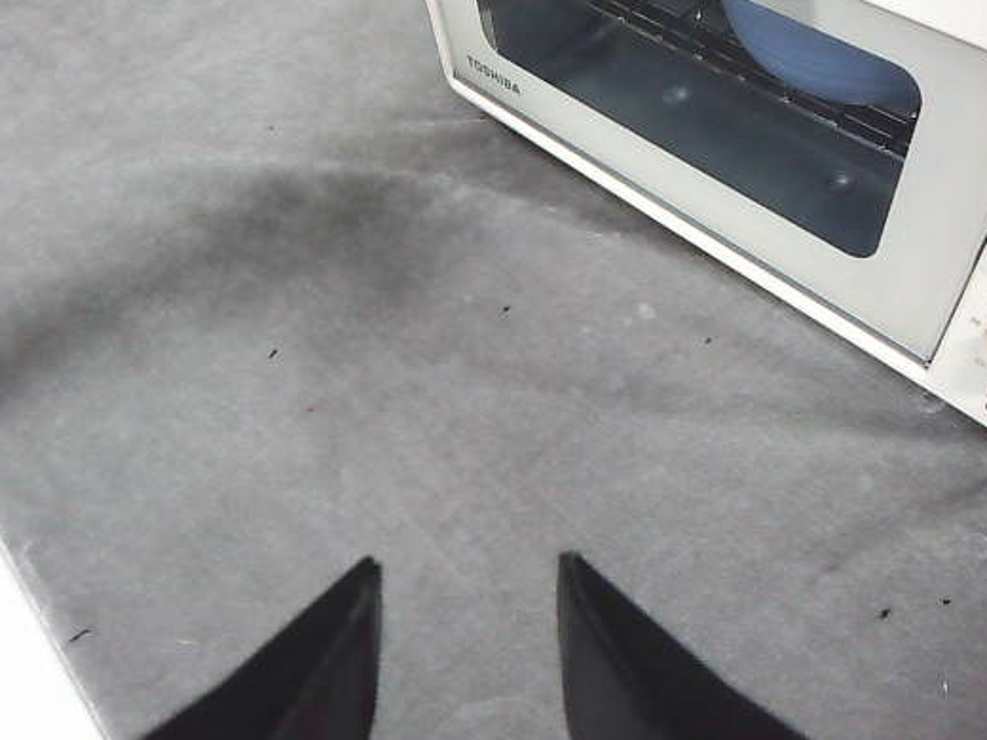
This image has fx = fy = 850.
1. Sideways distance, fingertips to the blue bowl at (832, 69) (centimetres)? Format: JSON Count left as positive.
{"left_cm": -11.9}
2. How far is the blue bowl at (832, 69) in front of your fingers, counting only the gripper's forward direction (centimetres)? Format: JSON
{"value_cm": 19.3}
